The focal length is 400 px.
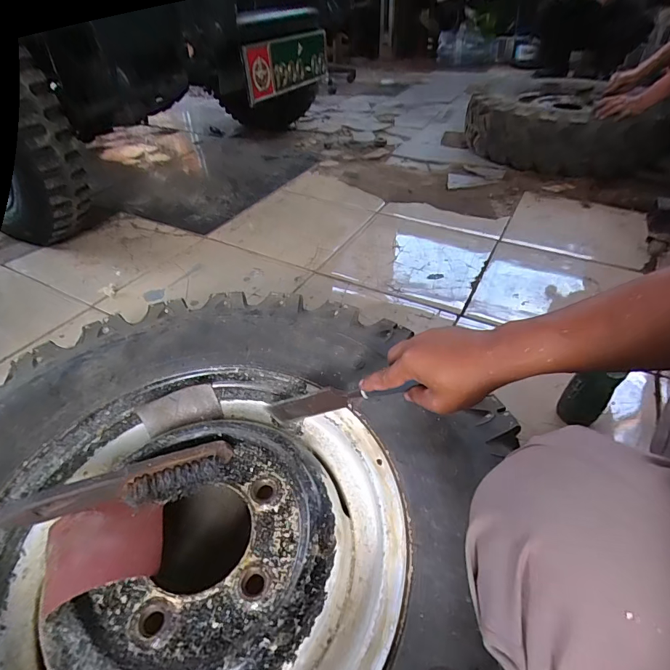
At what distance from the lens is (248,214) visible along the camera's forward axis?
1.354m

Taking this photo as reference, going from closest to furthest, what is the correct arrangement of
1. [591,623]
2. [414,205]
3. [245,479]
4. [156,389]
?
[591,623], [245,479], [156,389], [414,205]

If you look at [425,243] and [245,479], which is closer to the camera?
[245,479]

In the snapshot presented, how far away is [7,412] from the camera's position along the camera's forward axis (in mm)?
494

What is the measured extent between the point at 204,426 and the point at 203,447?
0.049 metres

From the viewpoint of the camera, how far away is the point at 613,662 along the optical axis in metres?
0.174

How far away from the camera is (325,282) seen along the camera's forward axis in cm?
105.0

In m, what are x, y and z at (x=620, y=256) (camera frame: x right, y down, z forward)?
(0.812, -0.222, 1.148)

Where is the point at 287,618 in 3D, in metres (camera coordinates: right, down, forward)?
(-0.044, 0.260, 0.370)

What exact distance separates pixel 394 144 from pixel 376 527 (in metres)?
1.741

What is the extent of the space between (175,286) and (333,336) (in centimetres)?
64.1

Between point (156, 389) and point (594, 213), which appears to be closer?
point (156, 389)

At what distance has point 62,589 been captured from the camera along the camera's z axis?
1.250 feet

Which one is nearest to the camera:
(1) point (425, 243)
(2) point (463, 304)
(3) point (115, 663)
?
(3) point (115, 663)

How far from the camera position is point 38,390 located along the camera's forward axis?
0.517 meters

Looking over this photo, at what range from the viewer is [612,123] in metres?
1.408

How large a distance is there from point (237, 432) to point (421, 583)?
0.272m

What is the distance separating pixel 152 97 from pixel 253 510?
1.345 meters

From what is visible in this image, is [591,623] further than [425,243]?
No

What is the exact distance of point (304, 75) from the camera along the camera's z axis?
133.5 centimetres

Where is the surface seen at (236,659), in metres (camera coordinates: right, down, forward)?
(-0.085, 0.279, 0.346)

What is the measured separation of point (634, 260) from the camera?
3.752ft

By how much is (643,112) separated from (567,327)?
1561 mm
